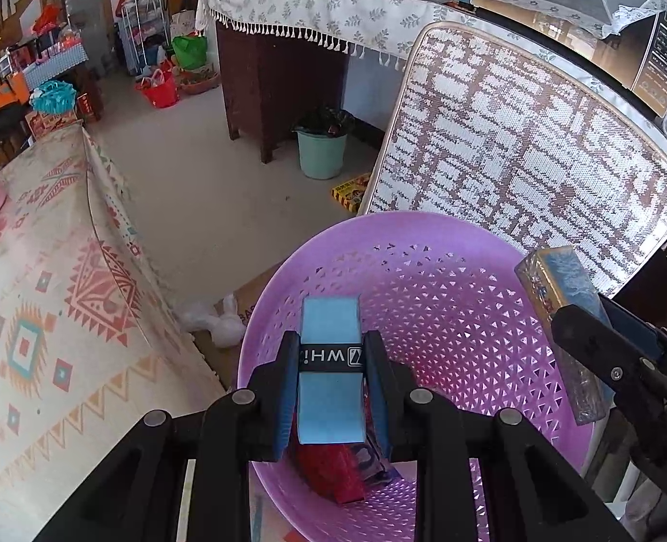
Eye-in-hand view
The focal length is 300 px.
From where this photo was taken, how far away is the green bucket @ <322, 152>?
122.2 cm
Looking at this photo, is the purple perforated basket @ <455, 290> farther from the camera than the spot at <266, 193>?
no
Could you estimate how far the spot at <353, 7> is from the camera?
54.6 cm
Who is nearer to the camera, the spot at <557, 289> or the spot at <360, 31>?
the spot at <557, 289>
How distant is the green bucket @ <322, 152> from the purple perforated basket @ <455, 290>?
114.1 cm
